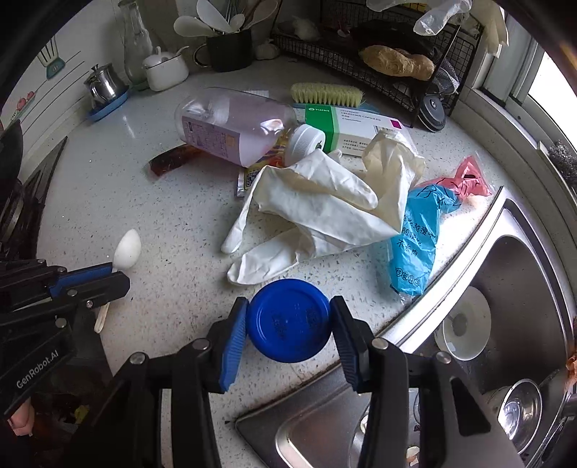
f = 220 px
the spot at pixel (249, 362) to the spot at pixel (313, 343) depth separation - 28 mm.
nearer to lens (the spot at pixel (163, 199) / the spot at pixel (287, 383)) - The spot at pixel (287, 383).
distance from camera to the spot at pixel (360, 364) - 67 mm.
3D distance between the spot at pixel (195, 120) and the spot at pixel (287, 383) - 210 mm.
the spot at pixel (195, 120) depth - 151 mm.
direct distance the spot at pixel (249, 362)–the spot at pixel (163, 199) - 162 mm.
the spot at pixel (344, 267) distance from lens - 153 mm.
